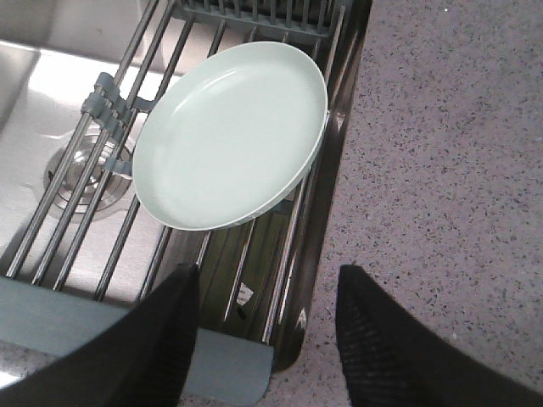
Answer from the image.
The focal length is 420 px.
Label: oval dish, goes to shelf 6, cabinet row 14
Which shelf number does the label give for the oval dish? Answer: Shelf 6
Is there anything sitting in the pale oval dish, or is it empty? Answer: It's empty
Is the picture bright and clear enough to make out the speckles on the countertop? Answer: Yes, they're clearly visible
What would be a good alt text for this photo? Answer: A black gripper reaches toward a pale oval dish on a metal rack over a sink.
What is the drying rack @ (221, 373)'s position relative to the fingertips, in the tool frame? Answer: Left: 2.6 centimetres / down: 10.4 centimetres / forward: 7.6 centimetres.
